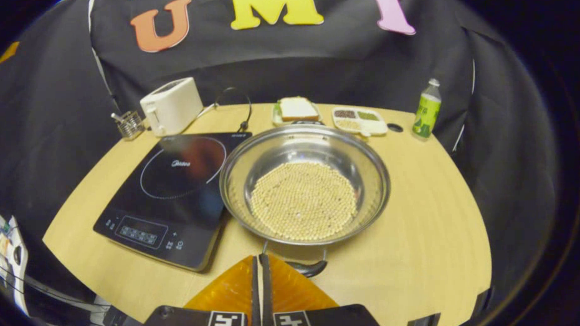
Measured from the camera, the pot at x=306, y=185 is 0.38m away.
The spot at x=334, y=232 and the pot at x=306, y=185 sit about 0.12m from each other.
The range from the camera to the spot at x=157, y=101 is 0.47m.
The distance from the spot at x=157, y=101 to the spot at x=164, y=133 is 0.13m.
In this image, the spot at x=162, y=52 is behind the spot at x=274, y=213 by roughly 0.29m.
